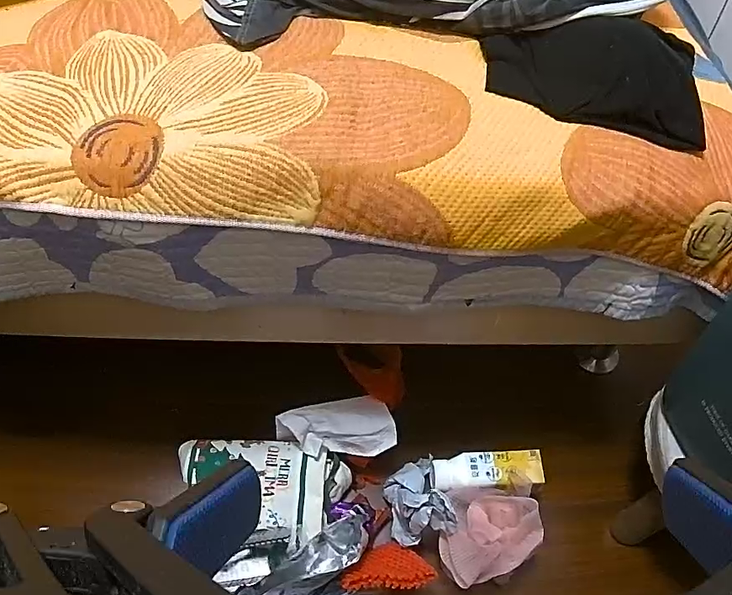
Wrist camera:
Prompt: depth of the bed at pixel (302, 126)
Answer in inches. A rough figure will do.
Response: roughly 20 inches

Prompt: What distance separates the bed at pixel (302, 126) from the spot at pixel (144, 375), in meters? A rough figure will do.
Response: roughly 0.44 meters

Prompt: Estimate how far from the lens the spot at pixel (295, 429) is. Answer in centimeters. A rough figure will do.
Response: roughly 69 centimeters

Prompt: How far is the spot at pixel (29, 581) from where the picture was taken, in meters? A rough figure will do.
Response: roughly 0.07 meters

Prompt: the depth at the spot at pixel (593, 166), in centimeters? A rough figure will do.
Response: roughly 52 centimeters

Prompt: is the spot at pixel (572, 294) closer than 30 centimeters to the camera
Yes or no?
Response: no

